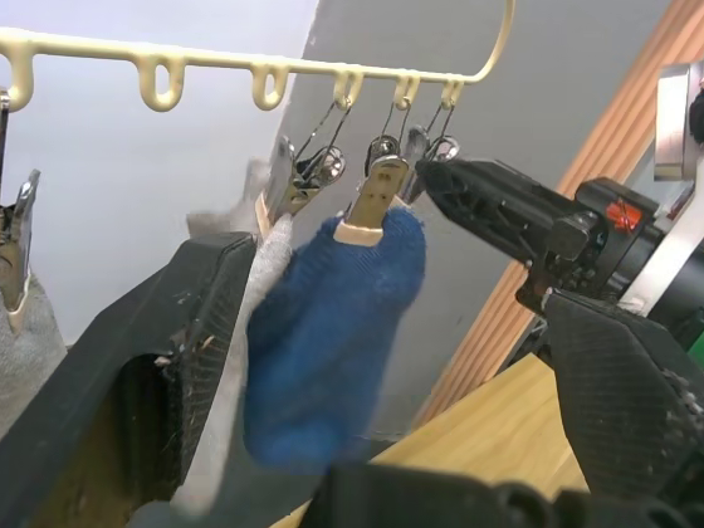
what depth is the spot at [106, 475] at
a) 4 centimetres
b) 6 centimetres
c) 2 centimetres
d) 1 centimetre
b

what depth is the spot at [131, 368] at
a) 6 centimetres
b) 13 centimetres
a

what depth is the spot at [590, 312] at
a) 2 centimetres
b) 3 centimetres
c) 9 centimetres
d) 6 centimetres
c

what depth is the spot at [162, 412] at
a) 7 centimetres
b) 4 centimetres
a

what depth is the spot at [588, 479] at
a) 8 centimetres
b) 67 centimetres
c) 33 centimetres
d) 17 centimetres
a

